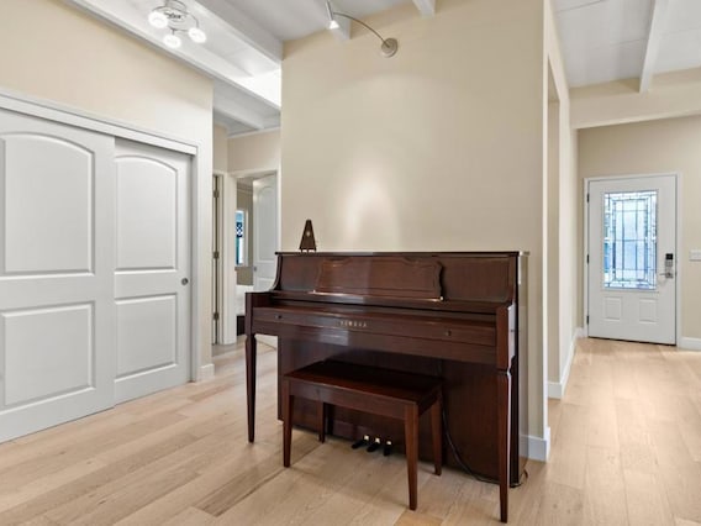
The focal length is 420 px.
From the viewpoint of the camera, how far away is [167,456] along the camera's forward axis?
7.78ft

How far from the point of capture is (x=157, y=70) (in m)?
3.36

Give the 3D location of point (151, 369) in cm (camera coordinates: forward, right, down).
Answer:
(340, -160, 86)

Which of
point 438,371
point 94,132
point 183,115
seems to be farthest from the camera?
point 183,115

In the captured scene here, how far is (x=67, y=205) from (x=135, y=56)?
49.7 inches

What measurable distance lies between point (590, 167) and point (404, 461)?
4.83 meters

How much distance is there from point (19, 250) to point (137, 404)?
1.35 meters

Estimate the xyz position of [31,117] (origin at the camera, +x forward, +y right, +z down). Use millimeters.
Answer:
(2624, -1971, -896)

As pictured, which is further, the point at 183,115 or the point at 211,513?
the point at 183,115

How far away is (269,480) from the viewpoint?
2.11m

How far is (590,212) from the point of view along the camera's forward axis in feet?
18.0

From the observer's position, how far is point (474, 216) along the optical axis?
245cm

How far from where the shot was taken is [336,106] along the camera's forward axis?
2.95 metres

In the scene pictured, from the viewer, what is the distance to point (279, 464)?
2.28 m

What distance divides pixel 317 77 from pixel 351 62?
283 mm

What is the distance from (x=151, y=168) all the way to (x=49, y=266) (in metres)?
1.07

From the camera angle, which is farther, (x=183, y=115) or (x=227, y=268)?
(x=227, y=268)

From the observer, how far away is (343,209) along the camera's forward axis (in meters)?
2.93

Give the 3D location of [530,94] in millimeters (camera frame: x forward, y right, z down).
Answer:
(2291, 977, -916)

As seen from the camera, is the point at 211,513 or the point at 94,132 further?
the point at 94,132

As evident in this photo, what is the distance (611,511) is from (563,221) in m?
2.29

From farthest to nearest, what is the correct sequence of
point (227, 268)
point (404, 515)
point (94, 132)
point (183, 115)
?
point (227, 268) > point (183, 115) > point (94, 132) > point (404, 515)

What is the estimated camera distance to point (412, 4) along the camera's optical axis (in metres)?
2.66
